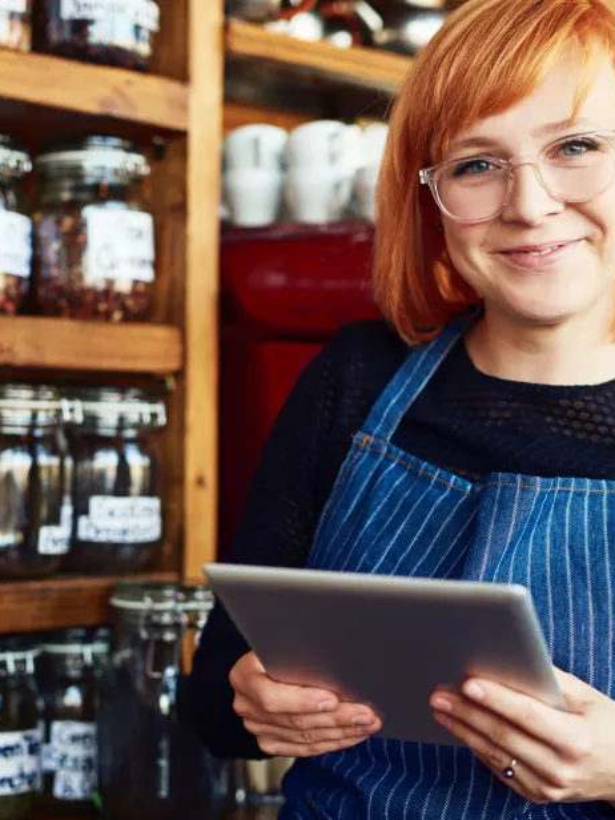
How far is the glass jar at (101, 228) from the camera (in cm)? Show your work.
Edges: (97, 135), (95, 320)
Actual span: about 20.6 cm
Span in pixels = sqrt((97 - 95)^2 + (320 - 135)^2) = 185 px
Focal length: about 1360 px
Distance from the camera = focal length * actual span / span in pixels = 1360 * 20.6 / 185 = 151.4 cm
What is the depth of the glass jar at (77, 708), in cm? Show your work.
Edges: (76, 627), (61, 809)
Actual span: about 20.3 cm
Span in pixels = sqrt((76 - 61)^2 + (809 - 627)^2) = 183 px
Distance from the camera = focal length * actual span / span in pixels = 1360 * 20.3 / 183 = 150.9 cm
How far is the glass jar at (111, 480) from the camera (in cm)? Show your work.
Edges: (119, 388), (114, 573)
Actual span: about 20.9 cm
Span in pixels = sqrt((119 - 114)^2 + (573 - 388)^2) = 185 px
Distance from the camera = focal length * actual span / span in pixels = 1360 * 20.9 / 185 = 153.6 cm
